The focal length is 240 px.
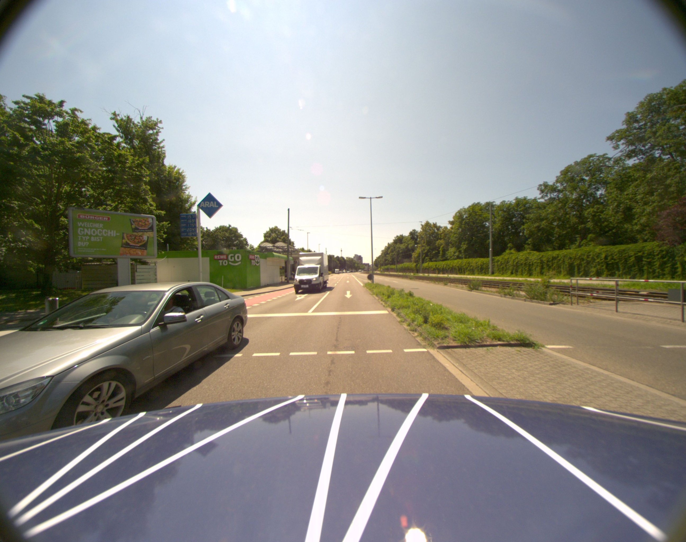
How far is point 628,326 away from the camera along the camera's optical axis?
6467mm

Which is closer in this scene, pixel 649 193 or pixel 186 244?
pixel 649 193

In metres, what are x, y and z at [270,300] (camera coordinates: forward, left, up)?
(15.34, 4.68, -1.70)

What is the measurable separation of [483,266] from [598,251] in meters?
16.9

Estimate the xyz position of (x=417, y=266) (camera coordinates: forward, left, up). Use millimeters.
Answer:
(71243, -21638, 2104)

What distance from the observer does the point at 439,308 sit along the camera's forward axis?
8627mm

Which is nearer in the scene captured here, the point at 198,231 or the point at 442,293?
the point at 442,293

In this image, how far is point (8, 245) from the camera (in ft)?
37.1

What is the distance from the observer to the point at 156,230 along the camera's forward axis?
16344 millimetres

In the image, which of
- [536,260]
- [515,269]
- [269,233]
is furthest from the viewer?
[269,233]

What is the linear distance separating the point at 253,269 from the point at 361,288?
11486mm

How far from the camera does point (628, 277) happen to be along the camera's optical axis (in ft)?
61.1

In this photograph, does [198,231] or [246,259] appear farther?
[246,259]

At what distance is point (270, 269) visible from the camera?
30.4m

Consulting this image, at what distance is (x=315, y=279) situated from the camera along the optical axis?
18.2 m

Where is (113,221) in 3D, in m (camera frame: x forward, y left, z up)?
(14.75, 14.16, 3.20)

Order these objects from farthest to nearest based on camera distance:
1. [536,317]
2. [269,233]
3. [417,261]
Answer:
[269,233]
[417,261]
[536,317]

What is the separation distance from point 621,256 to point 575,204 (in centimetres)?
1351

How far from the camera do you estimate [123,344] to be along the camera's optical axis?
272 cm

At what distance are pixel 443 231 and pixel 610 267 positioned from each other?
4608 cm

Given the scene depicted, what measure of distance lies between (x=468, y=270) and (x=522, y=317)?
38176 millimetres

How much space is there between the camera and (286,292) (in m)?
20.3

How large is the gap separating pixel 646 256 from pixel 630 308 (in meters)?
15.1
